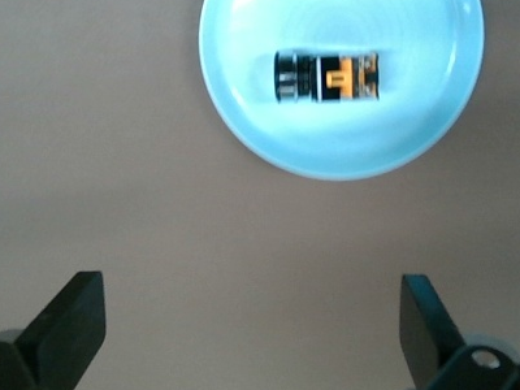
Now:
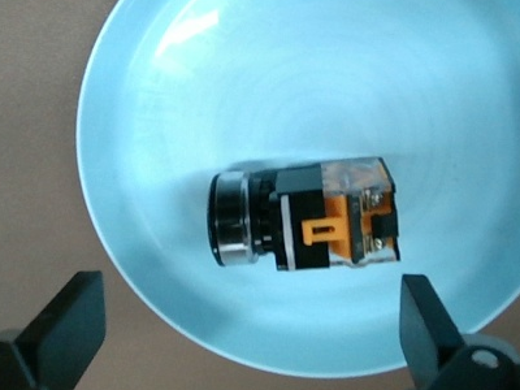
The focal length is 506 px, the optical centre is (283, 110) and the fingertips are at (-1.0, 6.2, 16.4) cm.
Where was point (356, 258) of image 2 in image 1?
[355, 95]
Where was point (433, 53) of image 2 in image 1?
out of view
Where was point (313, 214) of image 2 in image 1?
[333, 68]
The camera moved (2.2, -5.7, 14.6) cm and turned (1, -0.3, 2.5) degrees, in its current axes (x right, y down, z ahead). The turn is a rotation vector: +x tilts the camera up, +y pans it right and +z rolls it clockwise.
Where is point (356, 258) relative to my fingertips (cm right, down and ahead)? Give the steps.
Match in image 1: (355, 95)
Lens distortion: small
With the camera's turn undone = (355, 95) rotated by (-1, 0.3, -2.5) degrees = (357, 101)
Shift in y = 101 - 258 = -157 px
Pixels from centre = 101 - 110 = -9 px
Depth = (focal length * move down - pixels from centre * move ahead) / shift = (506 * (-5.7) - (-9) * 14.6) / (-157) = (-2884.2 - (-131.4)) / (-157) = -2752.8 / (-157) = 17.5 cm
Right of the camera = (x - centre x) * depth / focal length = (356 - 283) * 17.5 / 506 = 2.5 cm
Down from the camera = (y - centre y) * depth / focal length = (258 - 110) * 17.5 / 506 = 5.1 cm
From the fingertips = (right, down, depth) - fingertips = (2.5, 5.1, 17.5) - (-1.0, 6.2, 16.4) = (3.5, -1.1, 1.1) cm
Between the fingers? maybe
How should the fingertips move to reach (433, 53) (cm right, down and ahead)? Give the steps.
Match in image 1: out of view, so can't triangulate
Depth: about 18.9 cm
Right of the camera = (x - centre x) * depth / focal length = (433 - 283) * 18.9 / 506 = 5.6 cm
Down from the camera = (y - centre y) * depth / focal length = (53 - 110) * 18.9 / 506 = -2.1 cm
From the fingertips = (right, down, depth) - fingertips = (5.6, -2.1, 18.9) - (-1.0, 6.2, 16.4) = (6.6, -8.3, 2.5) cm
Between the fingers? no
